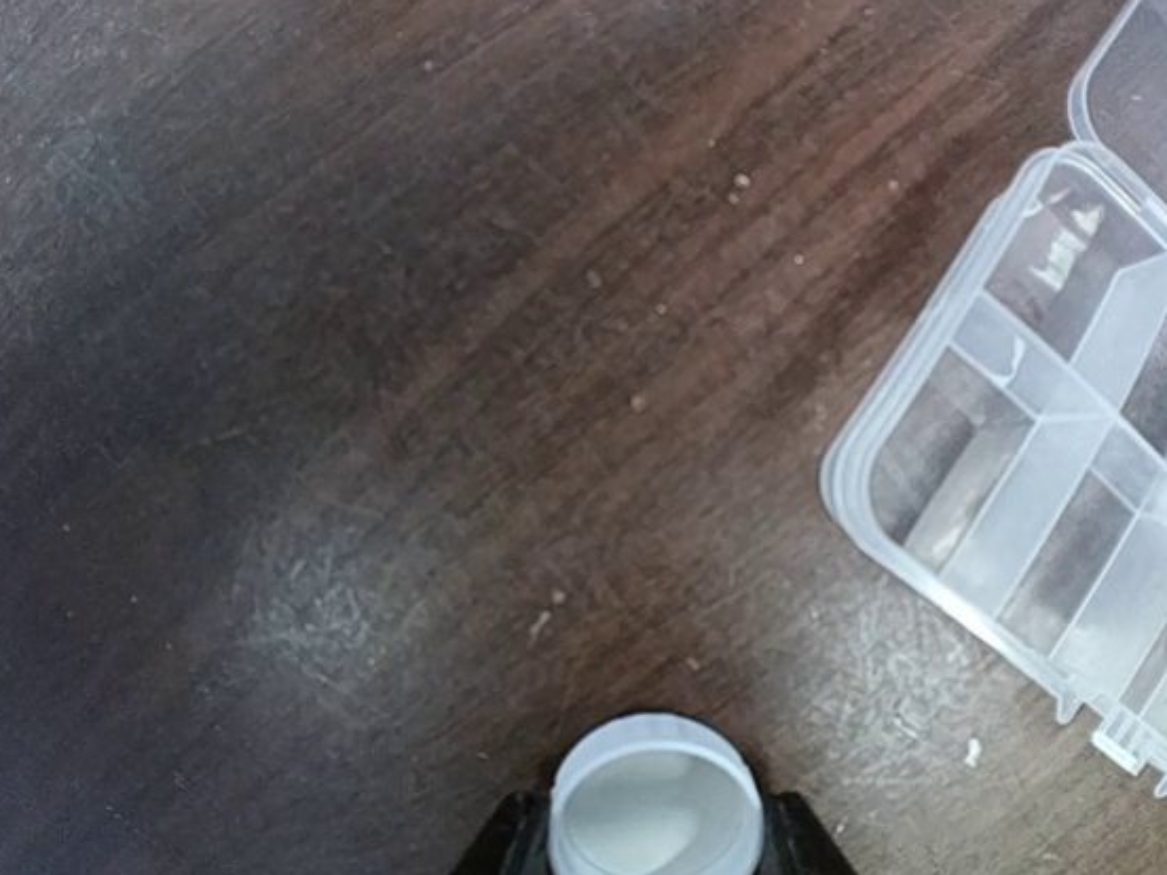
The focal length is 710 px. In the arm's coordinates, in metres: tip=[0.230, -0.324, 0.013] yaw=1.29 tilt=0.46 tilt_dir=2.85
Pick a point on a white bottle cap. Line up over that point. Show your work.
White bottle cap: pixel (658, 808)
Spot straight below the gripper: (654, 827)
Error right in the image ≈ 0.000 m
Error up in the image ≈ 0.005 m
Image right, in the arm's axes = (cos(yaw), sin(yaw)) = (cos(1.29), sin(1.29)) = (0.277, 0.961)
Image up, in the arm's axes = (-sin(yaw), cos(yaw)) = (-0.961, 0.277)
Move = error right × image right + error up × image up = 0.000 × (0.277, 0.961) + 0.005 × (-0.961, 0.277) = (-0.005, 0.001) m
Target = tip + move = (0.230, -0.324) + (-0.005, 0.001) = (0.225, -0.323) m
Length of the move = √((-0.005)² + 0.001²) = 0.005 m
Already lined up (within 0.02 m)? 0.005 < 0.02, so yes
